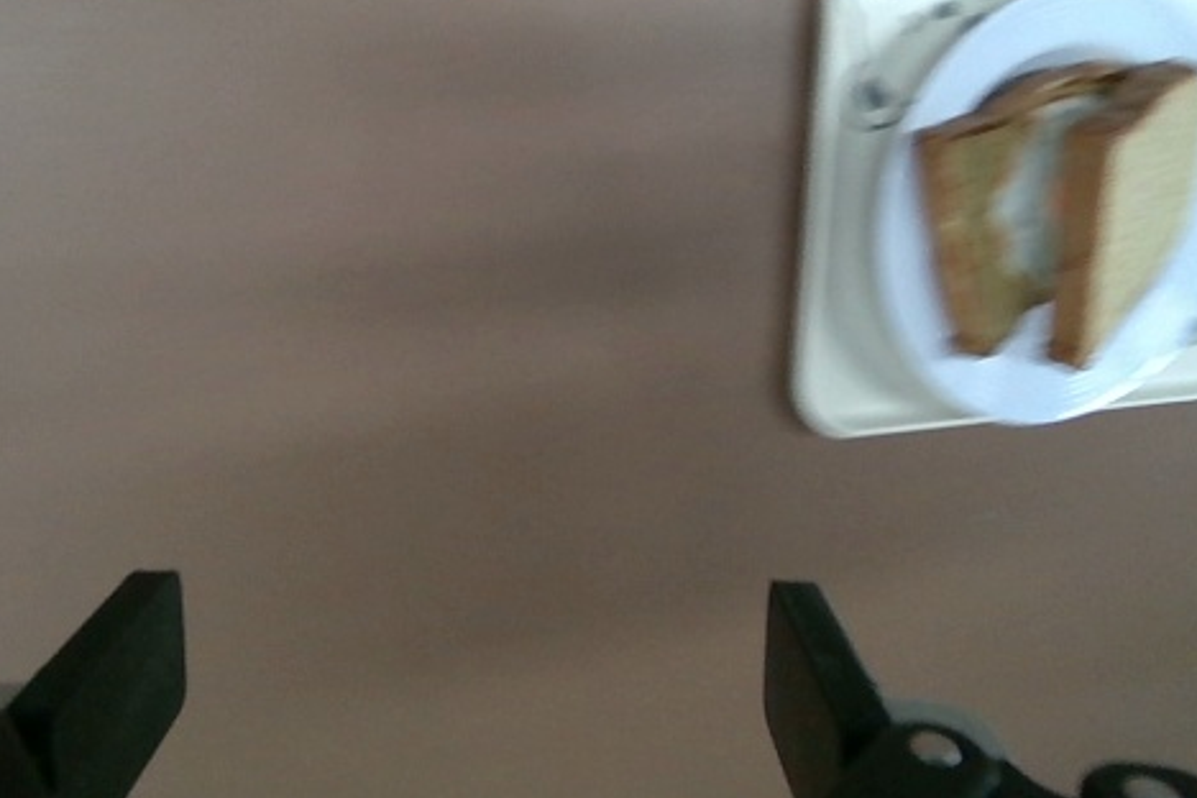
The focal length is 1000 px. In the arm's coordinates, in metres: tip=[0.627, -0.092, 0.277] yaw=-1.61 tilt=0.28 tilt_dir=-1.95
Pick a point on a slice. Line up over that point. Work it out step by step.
Slice: pixel (1131, 159)
Going straight down, the gripper lands at: (345, 296)
Error right in the picture ≈ 0.319 m
Error up in the picture ≈ 0.052 m
Picture right, in the arm's axes = (cos(yaw), sin(yaw)) = (cos(-1.61), sin(-1.61)) = (-0.039, -0.999)
Picture up, in the arm's axes = (-sin(yaw), cos(yaw)) = (0.999, -0.039)
Move = error right × picture right + error up × picture up = 0.319 × (-0.039, -0.999) + 0.052 × (0.999, -0.039) = (0.040, -0.321) m
Goal = tip + move = (0.627, -0.092) + (0.040, -0.321) = (0.667, -0.413) m
Distance to move = √(0.040² + (-0.321)²) = 0.323 m
Already lined up (within 0.02 m)? 0.323 ≥ 0.02, so no
